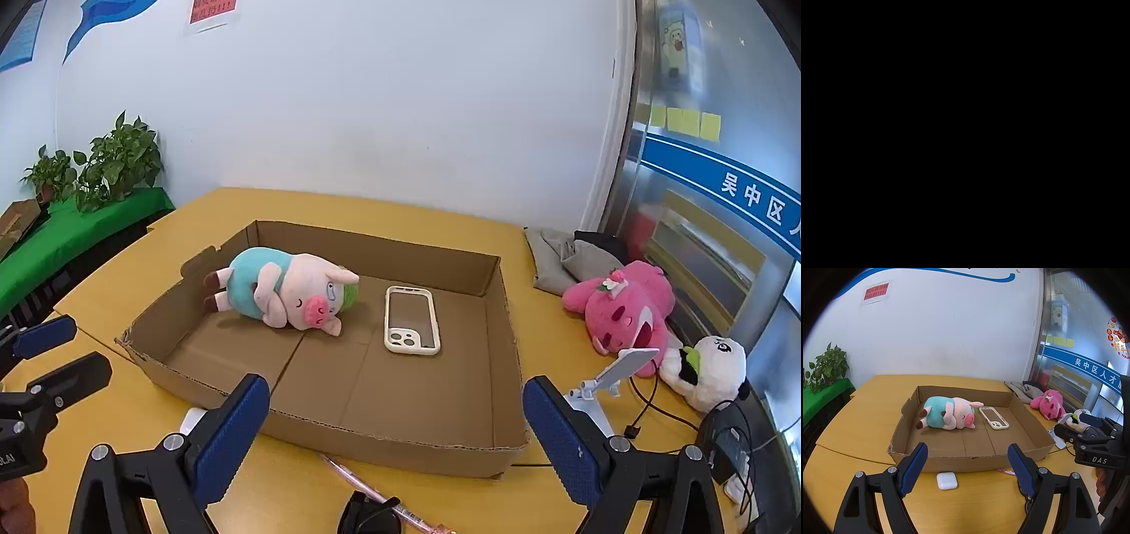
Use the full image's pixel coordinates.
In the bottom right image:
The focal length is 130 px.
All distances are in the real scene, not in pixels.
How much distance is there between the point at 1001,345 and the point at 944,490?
3.360 ft

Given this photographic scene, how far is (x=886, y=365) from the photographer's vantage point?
0.813 m

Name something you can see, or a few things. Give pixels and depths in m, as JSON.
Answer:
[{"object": "white earbud case", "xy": [946, 480], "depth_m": 0.247}, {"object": "cream phone case", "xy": [994, 418], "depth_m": 0.521}, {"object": "pink pen", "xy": [1006, 472], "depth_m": 0.299}, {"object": "shallow cardboard tray", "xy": [967, 463], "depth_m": 0.255}, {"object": "pink pig plush", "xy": [950, 414], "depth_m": 0.374}]

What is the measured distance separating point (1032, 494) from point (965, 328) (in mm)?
986

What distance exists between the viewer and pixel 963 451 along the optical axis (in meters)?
0.349

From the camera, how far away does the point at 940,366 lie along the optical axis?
36.16 inches

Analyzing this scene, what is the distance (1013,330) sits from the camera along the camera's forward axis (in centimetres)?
84.9

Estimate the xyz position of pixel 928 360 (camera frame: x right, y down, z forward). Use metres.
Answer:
(-0.286, -0.369, 0.875)

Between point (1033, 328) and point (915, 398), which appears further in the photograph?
point (1033, 328)

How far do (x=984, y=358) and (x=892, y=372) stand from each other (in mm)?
746

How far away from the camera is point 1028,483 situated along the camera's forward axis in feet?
0.221

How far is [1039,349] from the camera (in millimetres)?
946

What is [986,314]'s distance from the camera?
75.8 centimetres

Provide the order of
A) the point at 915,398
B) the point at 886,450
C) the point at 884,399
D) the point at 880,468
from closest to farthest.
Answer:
1. the point at 880,468
2. the point at 886,450
3. the point at 915,398
4. the point at 884,399

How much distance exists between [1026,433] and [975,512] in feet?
1.188

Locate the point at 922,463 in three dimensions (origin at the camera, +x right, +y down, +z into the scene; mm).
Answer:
(-39, 47, 98)

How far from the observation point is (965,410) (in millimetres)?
400

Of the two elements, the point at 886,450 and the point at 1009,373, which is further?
the point at 1009,373
